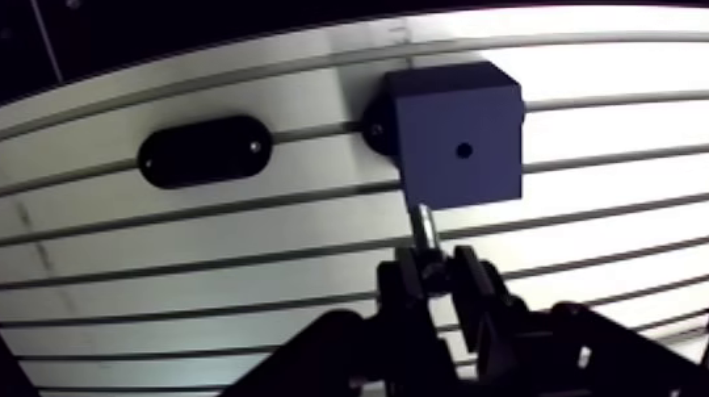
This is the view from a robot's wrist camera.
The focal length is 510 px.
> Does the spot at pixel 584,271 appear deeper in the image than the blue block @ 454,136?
yep
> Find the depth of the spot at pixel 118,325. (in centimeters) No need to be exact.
44 cm
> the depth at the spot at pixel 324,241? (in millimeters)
399 mm
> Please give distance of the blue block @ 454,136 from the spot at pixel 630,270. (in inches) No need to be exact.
10 in
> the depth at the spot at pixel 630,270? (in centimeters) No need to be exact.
42 cm
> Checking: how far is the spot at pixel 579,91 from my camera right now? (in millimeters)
345 mm
